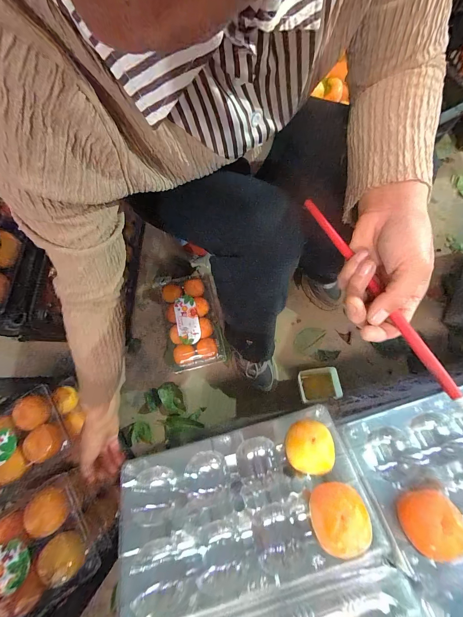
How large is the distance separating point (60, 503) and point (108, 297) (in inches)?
12.50

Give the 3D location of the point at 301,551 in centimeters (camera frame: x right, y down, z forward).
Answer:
(6.9, 23.9, 25.1)

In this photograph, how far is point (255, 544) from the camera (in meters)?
0.257

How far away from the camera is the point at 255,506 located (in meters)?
0.283

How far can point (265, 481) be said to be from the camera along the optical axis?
0.973ft

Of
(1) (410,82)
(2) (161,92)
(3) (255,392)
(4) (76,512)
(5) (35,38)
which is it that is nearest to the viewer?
(5) (35,38)

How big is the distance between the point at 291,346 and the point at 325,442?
44.1 cm

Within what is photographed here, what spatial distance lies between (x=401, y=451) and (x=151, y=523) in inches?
11.97

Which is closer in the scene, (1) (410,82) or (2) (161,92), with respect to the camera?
(2) (161,92)

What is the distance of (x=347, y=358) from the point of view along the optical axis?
0.697 meters

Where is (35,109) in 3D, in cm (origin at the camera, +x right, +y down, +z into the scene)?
(-12.1, -12.3, 15.8)

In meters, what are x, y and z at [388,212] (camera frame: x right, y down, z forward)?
(0.137, -0.084, 0.223)

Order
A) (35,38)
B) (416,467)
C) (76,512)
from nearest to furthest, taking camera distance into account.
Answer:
(35,38) → (416,467) → (76,512)

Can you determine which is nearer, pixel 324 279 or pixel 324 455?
pixel 324 455

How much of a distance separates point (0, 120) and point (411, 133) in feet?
1.091

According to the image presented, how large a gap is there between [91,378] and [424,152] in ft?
1.590

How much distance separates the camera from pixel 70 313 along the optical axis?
34.4cm

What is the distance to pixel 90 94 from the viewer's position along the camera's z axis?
0.538ft

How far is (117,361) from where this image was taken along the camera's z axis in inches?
15.82

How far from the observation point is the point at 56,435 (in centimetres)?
45.4

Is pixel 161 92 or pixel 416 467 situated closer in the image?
pixel 161 92

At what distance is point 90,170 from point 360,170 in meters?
0.260

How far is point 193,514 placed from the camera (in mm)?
284
